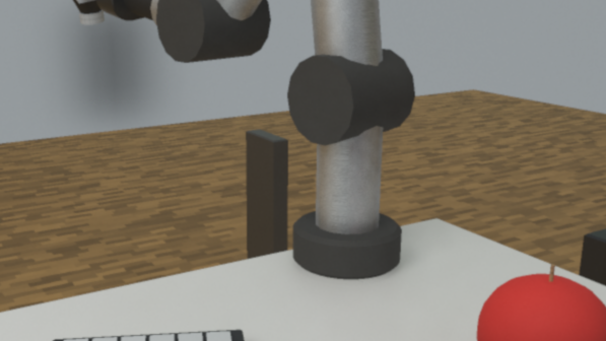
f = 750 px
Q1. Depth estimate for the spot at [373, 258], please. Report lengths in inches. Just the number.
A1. 24.9

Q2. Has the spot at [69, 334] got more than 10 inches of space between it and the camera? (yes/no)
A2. yes

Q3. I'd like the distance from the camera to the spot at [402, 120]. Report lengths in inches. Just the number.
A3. 25.7

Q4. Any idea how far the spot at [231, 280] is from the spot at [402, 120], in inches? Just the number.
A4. 7.9

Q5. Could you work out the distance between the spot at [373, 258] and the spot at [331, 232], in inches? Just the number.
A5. 1.7

